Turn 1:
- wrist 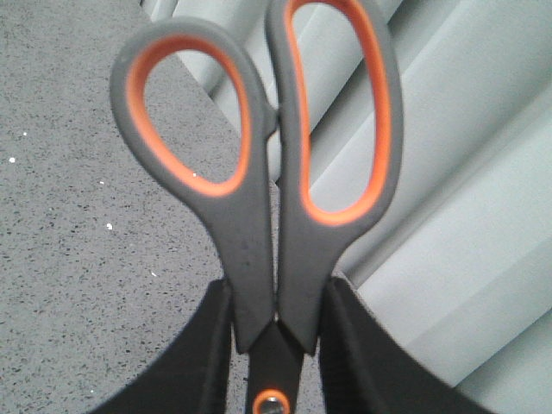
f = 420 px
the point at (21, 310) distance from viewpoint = 260 millimeters.
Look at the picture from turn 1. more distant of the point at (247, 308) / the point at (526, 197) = The point at (526, 197).
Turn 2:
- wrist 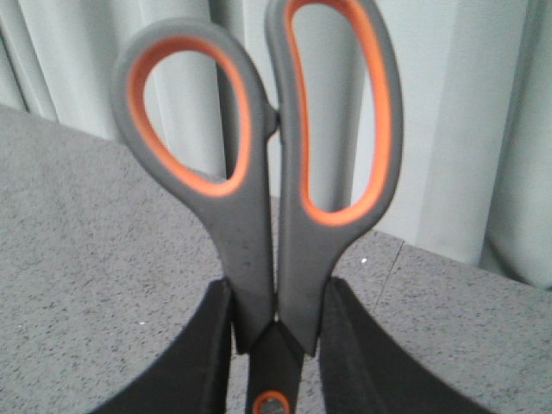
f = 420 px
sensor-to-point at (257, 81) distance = 109 millimeters.
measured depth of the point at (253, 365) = 111 millimeters.
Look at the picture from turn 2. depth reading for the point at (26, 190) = 454 millimeters.
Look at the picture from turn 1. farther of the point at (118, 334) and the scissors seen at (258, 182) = The point at (118, 334).
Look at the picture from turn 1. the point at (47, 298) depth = 272 millimeters.
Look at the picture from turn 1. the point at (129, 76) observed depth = 107 millimeters.
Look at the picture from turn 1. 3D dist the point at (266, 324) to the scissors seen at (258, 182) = 37 millimeters.
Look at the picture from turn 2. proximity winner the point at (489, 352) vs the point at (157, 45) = The point at (157, 45).
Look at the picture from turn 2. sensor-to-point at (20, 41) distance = 527 millimeters.
